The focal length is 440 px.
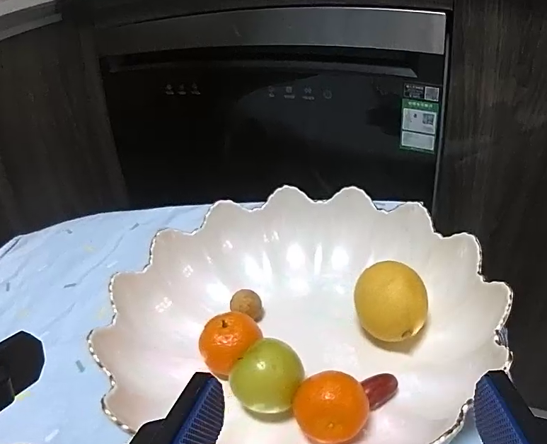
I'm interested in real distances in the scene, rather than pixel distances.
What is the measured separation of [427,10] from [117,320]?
428 mm

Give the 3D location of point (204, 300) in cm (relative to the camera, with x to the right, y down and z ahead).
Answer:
(-5.9, 6.4, 36.2)

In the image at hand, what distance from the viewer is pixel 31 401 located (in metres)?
0.300

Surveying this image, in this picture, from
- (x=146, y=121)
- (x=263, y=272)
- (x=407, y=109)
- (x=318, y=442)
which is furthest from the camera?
(x=146, y=121)

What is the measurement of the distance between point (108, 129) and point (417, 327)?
69.2 cm

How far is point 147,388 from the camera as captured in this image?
0.272 meters

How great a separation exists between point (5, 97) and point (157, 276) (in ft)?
1.649

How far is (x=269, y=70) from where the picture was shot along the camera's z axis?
55.8 centimetres

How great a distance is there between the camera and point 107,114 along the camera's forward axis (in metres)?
0.764

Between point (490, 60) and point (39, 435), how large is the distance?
1.809ft

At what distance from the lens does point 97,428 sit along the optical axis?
0.278 m

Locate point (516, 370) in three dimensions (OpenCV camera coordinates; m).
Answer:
(0.390, 0.241, 0.601)

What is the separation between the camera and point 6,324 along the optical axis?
1.244 feet

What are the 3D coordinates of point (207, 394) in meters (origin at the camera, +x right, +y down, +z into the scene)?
(-0.018, 0.044, 0.106)

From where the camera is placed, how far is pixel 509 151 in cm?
44.8

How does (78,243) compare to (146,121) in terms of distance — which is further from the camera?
(146,121)

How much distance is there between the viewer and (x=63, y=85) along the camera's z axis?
0.701 meters

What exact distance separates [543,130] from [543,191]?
7.7 centimetres

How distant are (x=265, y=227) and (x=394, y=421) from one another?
208mm

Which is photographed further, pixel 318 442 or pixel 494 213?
pixel 494 213

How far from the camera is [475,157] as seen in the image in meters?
0.474

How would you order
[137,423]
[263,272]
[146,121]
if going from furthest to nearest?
[146,121], [263,272], [137,423]
